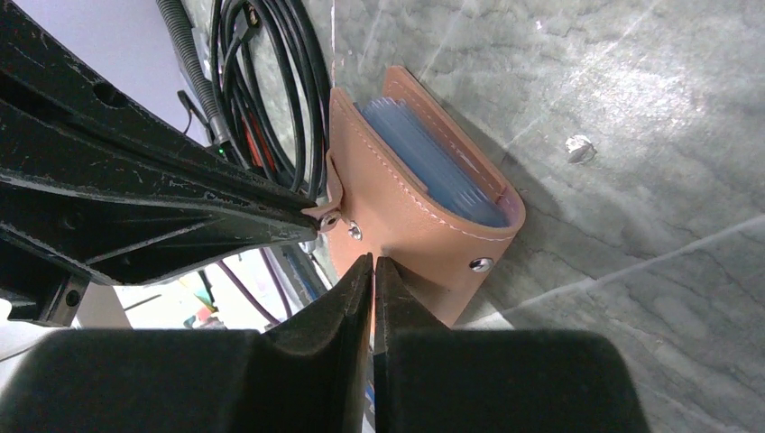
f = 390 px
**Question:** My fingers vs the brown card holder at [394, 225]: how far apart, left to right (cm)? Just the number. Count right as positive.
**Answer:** +0.7

